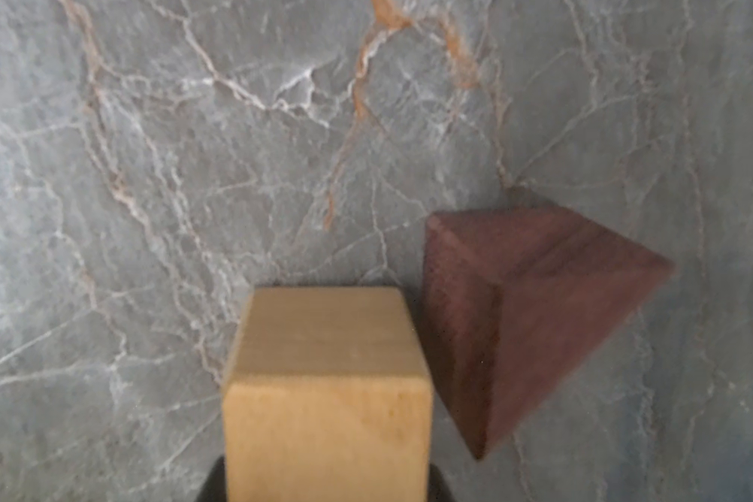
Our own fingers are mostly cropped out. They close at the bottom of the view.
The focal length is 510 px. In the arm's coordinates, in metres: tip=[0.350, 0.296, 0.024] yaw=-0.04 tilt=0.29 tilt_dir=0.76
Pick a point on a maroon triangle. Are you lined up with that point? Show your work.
Maroon triangle: pixel (517, 313)
Spot straight below the gripper: (322, 495)
Offset right in the image ≈ 0.025 m
Offset up in the image ≈ 0.041 m
Image right, in the arm's axes = (cos(yaw), sin(yaw)) = (cos(-0.04), sin(-0.04)) = (0.999, -0.040)
Image up, in the arm's axes = (-sin(yaw), cos(yaw)) = (0.040, 0.999)
Move = offset right · image right + offset up · image up = 0.025 · (0.999, -0.040) + 0.041 · (0.040, 0.999) = (0.027, 0.040) m
Target = tip + move = (0.350, 0.296) + (0.027, 0.040) = (0.377, 0.336) m
Distance to move = √(0.027² + 0.040²) = 0.048 m
Lined up (within 0.02 m)? 0.048 ≥ 0.02, so no
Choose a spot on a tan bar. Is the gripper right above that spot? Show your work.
Tan bar: pixel (325, 385)
Spot straight below the gripper: (322, 495)
Offset right in the image ≈ -0.003 m
Offset up in the image ≈ 0.034 m
Image right, in the arm's axes = (cos(yaw), sin(yaw)) = (cos(-0.04), sin(-0.04)) = (0.999, -0.040)
Image up, in the arm's axes = (-sin(yaw), cos(yaw)) = (0.040, 0.999)
Move = offset right · image right + offset up · image up = -0.003 · (0.999, -0.040) + 0.034 · (0.040, 0.999) = (-0.002, 0.034) m
Target = tip + move = (0.350, 0.296) + (-0.002, 0.034) = (0.348, 0.330) m
Distance to move = √((-0.002)² + 0.034²) = 0.034 m
Lined up (within 0.02 m)? 0.034 ≥ 0.02, so no
